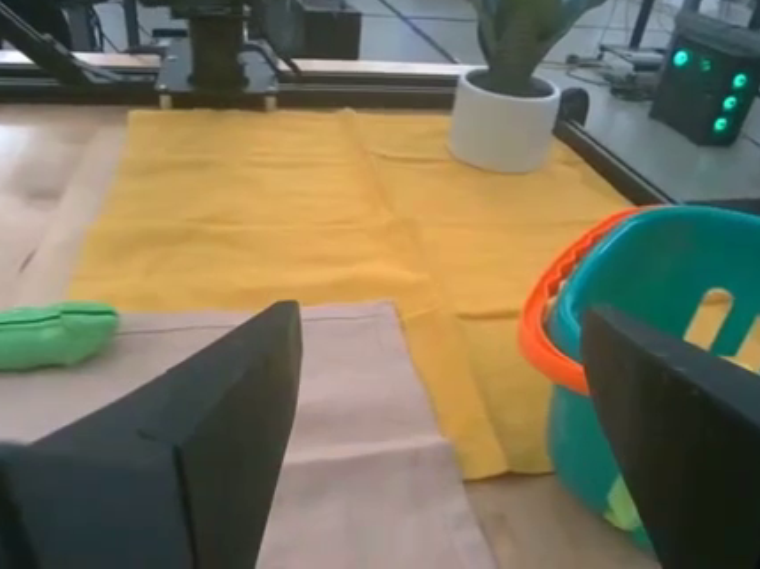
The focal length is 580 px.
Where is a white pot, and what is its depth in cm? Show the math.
Pixel: (500, 123)
Opposite edges: (452, 114), (551, 131)
Size in pixels = sqrt((551 - 452)**2 + (131 - 114)**2) = 100 px
Actual size ~ 9.4 cm
Depth = focal length * actual size / size in pixels = 580 * 9.4 / 100 = 54.5 cm
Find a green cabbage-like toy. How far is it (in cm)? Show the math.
Pixel: (27, 337)
Opposite edges: (5, 310), (11, 368)
Size in pixels = sqrt((11 - 5)**2 + (368 - 310)**2) = 58 px
Actual size ~ 2.8 cm
Depth = focal length * actual size / size in pixels = 580 * 2.8 / 58 = 28.0 cm
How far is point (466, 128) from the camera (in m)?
0.543
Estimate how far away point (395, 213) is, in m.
0.459
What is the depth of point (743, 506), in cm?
6.4
